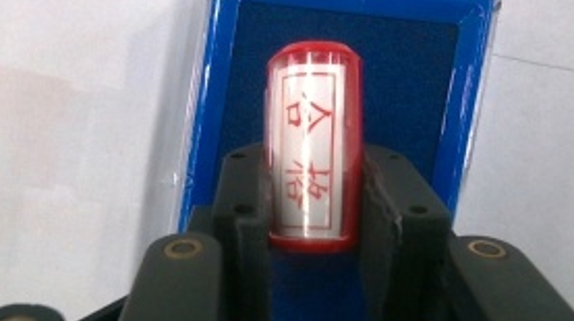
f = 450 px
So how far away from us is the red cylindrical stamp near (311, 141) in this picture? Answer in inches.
4.0 in

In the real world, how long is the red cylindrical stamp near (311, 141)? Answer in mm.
49 mm

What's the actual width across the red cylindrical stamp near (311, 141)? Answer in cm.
2.3 cm

